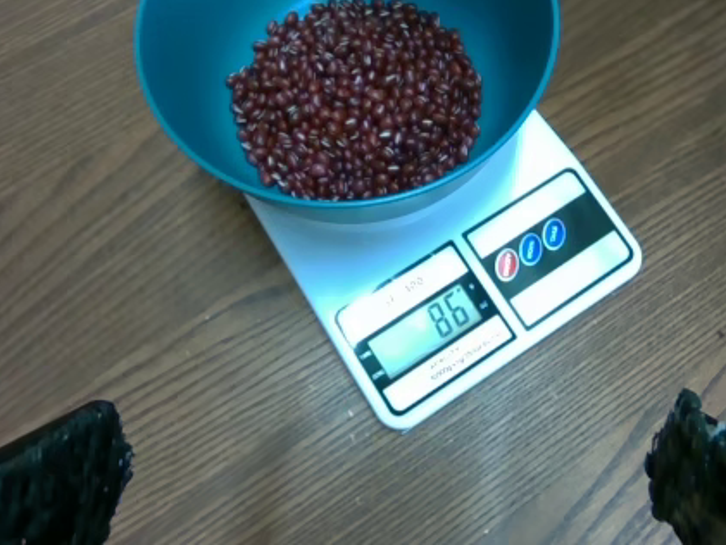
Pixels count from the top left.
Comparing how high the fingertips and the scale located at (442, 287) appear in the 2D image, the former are lower.
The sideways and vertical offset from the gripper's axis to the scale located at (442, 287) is 2.0 centimetres right and 6.7 centimetres down.
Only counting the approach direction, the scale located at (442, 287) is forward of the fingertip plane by 15.8 centimetres.
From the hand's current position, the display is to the right.
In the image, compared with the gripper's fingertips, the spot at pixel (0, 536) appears lower.
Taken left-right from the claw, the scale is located 2.0 centimetres right.
